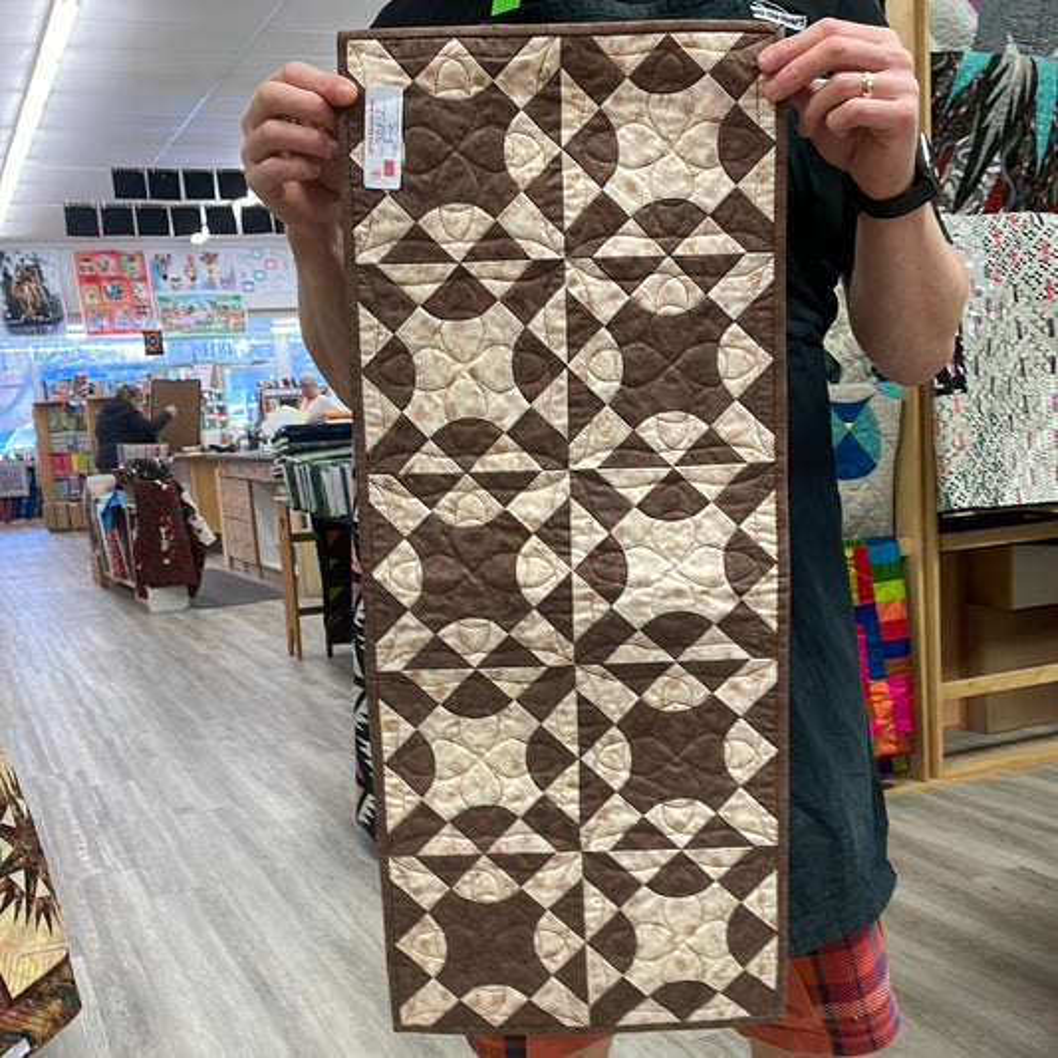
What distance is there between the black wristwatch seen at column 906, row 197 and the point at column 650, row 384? 0.8 ft
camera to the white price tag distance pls 4.3 ft
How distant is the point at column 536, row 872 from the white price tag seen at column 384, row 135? 2.0 ft
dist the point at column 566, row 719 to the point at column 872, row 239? 1.5 ft
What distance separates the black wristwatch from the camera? 4.2 ft
